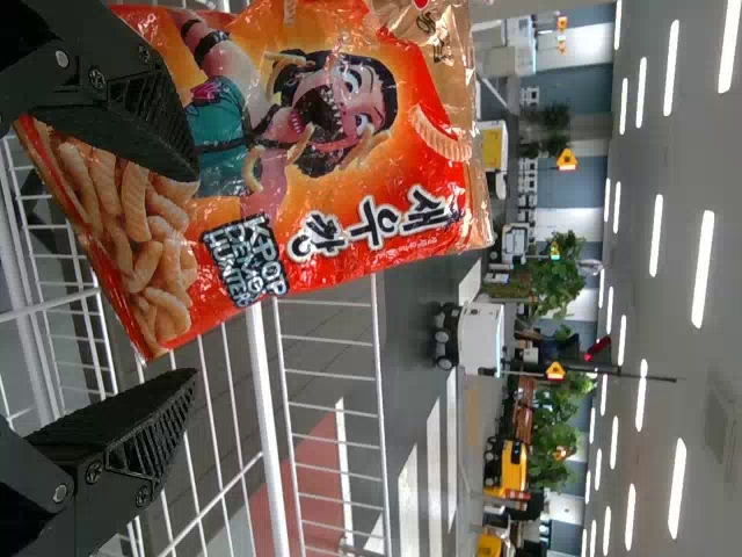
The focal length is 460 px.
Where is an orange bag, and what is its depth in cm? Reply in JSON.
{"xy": [331, 107], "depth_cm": 20.4}
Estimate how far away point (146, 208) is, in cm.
19.9
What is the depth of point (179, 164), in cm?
15.8
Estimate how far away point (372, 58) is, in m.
0.205
